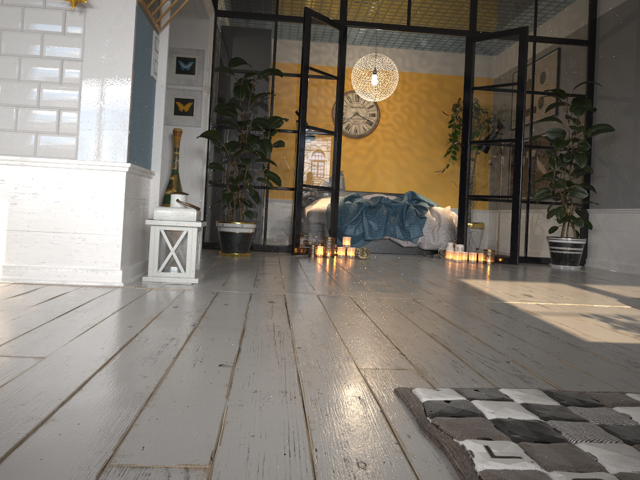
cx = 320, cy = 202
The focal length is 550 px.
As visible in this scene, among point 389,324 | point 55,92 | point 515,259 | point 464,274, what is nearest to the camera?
point 389,324

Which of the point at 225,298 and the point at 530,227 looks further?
the point at 530,227

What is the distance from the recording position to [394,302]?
2615mm

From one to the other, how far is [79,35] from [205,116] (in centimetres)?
271

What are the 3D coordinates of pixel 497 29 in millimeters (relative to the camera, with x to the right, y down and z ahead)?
(1856, -1808, 5773)

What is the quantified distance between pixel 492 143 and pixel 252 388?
188 inches

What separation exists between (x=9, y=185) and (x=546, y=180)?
4.63 m

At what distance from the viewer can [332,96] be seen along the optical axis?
547 centimetres

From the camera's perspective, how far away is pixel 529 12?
19.1 ft

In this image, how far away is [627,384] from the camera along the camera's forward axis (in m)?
1.42

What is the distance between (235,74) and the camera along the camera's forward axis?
5522 millimetres

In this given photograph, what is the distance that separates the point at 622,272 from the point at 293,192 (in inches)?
126

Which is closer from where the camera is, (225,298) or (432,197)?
(225,298)

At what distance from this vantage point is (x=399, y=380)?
4.41ft

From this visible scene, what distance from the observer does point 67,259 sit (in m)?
2.66

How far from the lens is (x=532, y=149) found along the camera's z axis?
5781 millimetres

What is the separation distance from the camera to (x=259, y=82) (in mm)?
5543

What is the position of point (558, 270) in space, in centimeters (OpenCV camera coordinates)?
(216, 62, 501)

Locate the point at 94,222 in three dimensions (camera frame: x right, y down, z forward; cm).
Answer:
(-109, 10, 267)

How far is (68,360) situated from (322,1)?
4.93m

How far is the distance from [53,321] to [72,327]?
0.13 meters

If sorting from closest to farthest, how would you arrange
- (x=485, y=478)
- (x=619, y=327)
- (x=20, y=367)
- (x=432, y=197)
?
(x=485, y=478), (x=20, y=367), (x=619, y=327), (x=432, y=197)

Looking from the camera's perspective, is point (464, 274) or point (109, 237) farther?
point (464, 274)
